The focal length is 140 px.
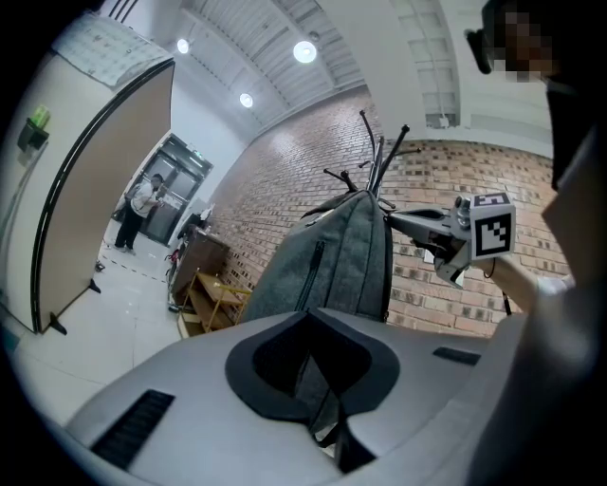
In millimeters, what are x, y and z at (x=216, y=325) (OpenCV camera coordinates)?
(-696, 654, 924)

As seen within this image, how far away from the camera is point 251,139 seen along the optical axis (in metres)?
4.23

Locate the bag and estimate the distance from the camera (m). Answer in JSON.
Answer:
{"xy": [332, 256], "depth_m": 0.197}

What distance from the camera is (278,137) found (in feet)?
9.38

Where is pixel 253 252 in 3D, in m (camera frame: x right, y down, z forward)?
(-0.526, 0.114, 1.398)

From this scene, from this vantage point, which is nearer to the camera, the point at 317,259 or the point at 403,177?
the point at 317,259

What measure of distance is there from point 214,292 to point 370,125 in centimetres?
230.6

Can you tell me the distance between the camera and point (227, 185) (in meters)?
3.29

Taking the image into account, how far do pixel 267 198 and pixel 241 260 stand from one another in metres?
0.81

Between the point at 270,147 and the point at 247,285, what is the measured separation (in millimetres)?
2863

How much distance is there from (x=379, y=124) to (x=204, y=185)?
4.50 metres

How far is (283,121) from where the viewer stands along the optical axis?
3.50 meters

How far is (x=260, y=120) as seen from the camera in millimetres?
4061

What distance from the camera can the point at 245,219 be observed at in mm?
1816

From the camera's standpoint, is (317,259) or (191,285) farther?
(191,285)

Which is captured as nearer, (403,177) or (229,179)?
(403,177)

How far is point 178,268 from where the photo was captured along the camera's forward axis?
1.18 metres

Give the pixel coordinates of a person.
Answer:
(142, 199)

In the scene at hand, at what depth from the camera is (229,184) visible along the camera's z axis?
10.296 feet
